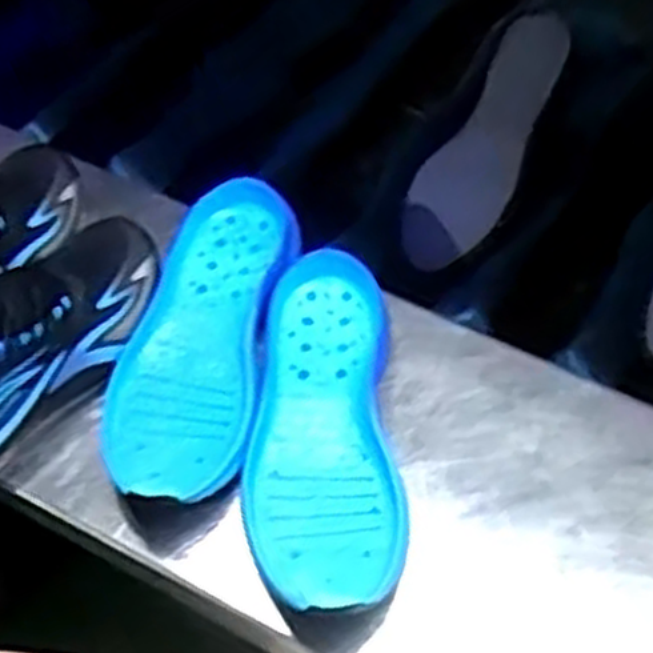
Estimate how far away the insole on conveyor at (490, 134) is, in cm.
79.8
